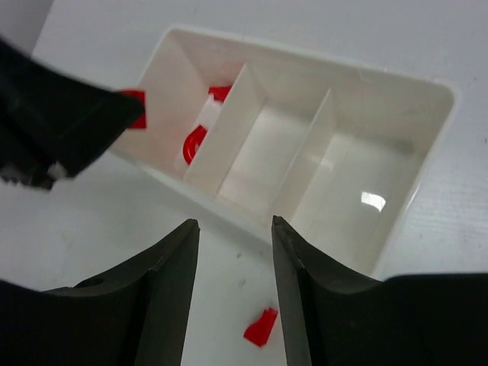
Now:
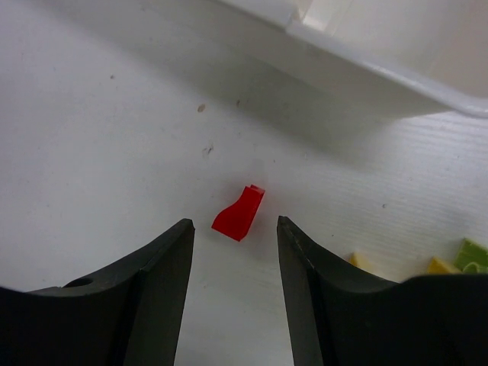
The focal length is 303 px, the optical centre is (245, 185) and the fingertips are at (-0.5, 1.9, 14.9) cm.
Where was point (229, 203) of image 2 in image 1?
[255, 320]
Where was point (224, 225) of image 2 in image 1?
[251, 335]
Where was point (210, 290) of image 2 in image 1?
out of view
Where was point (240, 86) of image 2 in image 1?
[262, 243]
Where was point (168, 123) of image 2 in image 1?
[218, 262]
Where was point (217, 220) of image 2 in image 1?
[247, 332]
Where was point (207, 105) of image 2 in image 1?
[242, 253]
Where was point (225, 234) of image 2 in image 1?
[251, 341]
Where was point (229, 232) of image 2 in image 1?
[254, 340]
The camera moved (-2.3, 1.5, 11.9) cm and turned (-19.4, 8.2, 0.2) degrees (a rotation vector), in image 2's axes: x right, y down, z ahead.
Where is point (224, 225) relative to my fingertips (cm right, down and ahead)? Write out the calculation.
Same point in image 1: (251, 335)
Lens distortion: small
Corrected for the turn = (251, 335) rotated by (19.4, -8.2, -0.2) degrees = (209, 222)
Shift in x = 209 - 224 = -15 px
Pixels from centre = 209 - 245 = -36 px
Depth = (focal length * move right - pixels from centre * move ahead) / shift = (303 * (-2.3) - (-36) * 11.9) / (-15) = (-696.9 - (-428.4)) / (-15) = -268.5 / (-15) = 17.9 cm
Right of the camera = (x - centre x) * depth / focal length = (224 - 245) * 17.9 / 303 = -1.2 cm
Down from the camera = (y - centre y) * depth / focal length = (225 - 185) * 17.9 / 303 = 2.4 cm
Offset = (right, down, depth) - fingertips = (-1.2, 2.4, 17.9) - (-0.5, 1.9, 14.9) = (-0.7, 0.5, 3.0) cm
Between the fingers? no
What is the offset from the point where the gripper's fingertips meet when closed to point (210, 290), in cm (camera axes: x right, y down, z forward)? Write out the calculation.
Same point in image 1: out of view, so can't triangulate
Depth ≈ 19.7 cm
Right of the camera = (x - centre x) * depth / focal length = (210 - 245) * 19.7 / 303 = -2.3 cm
Down from the camera = (y - centre y) * depth / focal length = (290 - 185) * 19.7 / 303 = 6.8 cm
Offset = (right, down, depth) - fingertips = (-2.3, 6.8, 19.7) - (-0.5, 1.9, 14.9) = (-1.8, 4.9, 4.8) cm
Between the fingers? no
